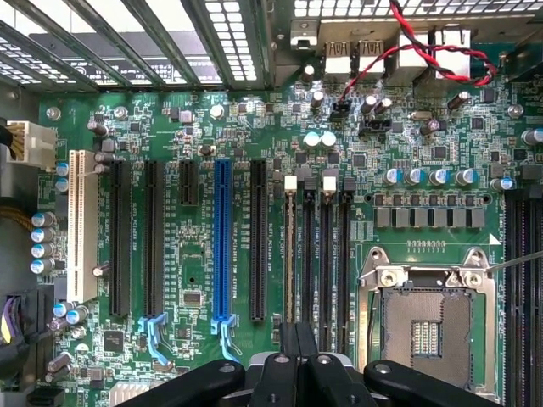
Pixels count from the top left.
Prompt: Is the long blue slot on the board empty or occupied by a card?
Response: It is empty.

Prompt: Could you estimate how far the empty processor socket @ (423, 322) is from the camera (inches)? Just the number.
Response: 7.4

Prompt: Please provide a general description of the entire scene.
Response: The view looks down into an open computer case containing a green circuit board. Long slots in black, blue and cream run across the board, among many small electronic components. A black gripper extends in from the bottom edge, and a twisted red and black cable lies near the top right.

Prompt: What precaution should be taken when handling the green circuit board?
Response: Ground oneself against static and hold its edges.

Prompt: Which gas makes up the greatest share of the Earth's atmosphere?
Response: Nitrogen.

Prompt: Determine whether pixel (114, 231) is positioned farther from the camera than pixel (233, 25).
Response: yes

